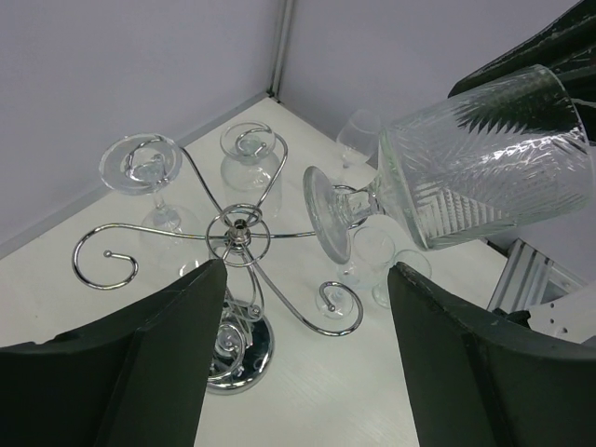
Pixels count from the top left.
distance camera to point (173, 47): 65 centimeters.
range to point (116, 268): 61 centimeters.
point (494, 224) z-depth: 16 centimeters.
point (116, 268) / point (553, 17) distance: 82 centimeters.
measured distance point (494, 224) to point (173, 47): 67 centimeters.
